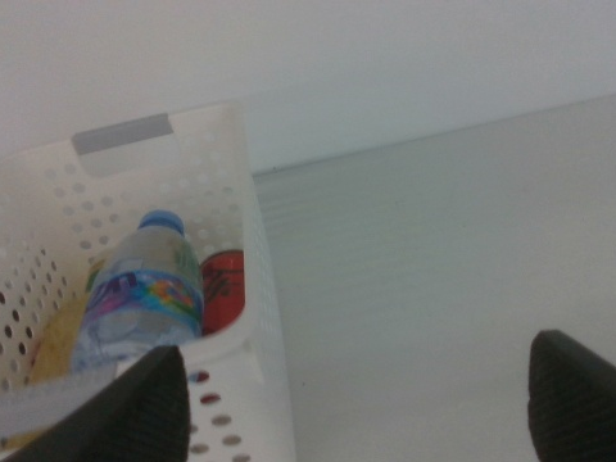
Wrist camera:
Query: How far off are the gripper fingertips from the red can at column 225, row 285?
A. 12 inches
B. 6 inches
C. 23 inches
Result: A
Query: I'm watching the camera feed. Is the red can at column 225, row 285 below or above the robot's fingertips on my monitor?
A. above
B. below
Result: A
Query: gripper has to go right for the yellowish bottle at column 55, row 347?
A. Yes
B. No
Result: B
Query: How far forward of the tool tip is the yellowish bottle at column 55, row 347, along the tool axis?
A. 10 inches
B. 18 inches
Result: A
